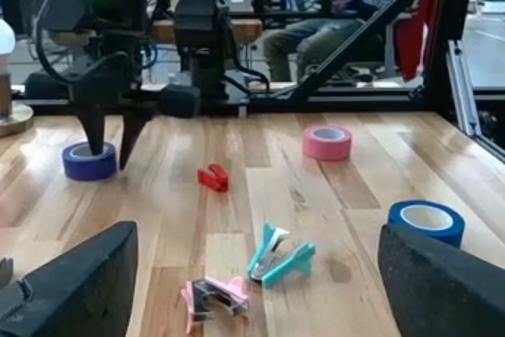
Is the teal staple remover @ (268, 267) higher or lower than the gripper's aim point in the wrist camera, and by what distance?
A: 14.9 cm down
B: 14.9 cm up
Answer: A
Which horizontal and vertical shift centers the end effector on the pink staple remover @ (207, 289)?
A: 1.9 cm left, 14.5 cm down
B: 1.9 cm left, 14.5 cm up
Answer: A
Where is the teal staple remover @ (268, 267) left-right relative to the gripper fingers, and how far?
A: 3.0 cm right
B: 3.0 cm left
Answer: A
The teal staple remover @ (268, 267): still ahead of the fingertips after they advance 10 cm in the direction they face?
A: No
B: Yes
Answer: B
